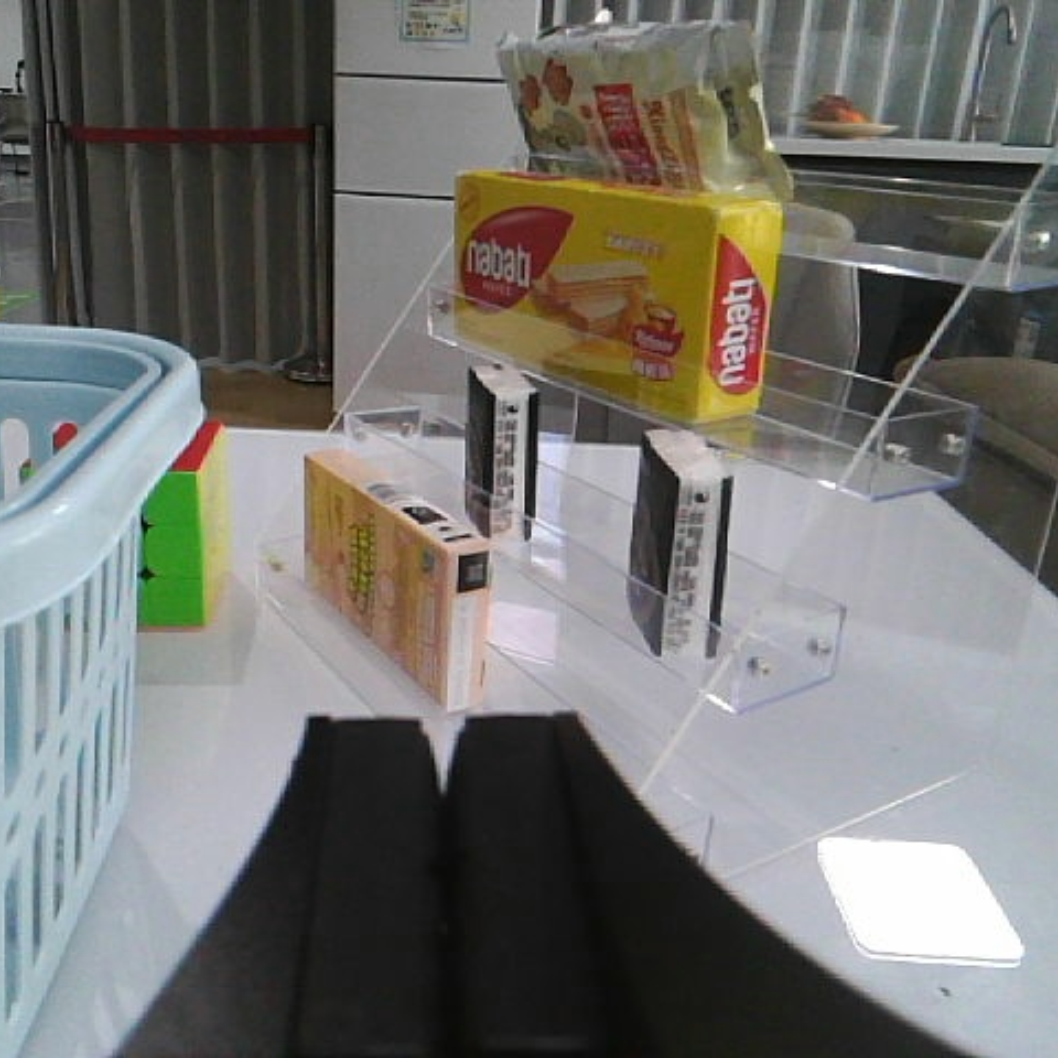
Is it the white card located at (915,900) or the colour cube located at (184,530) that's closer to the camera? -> Closer: the white card
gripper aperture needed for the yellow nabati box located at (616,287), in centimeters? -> Probably around 9.2 centimeters.
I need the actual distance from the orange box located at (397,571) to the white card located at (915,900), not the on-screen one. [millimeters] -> I get 252 millimeters.
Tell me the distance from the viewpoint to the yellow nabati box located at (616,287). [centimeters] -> Roughly 49.0 centimeters from the viewpoint.
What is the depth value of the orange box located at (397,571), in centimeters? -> It's roughly 51.9 centimeters from the lens.
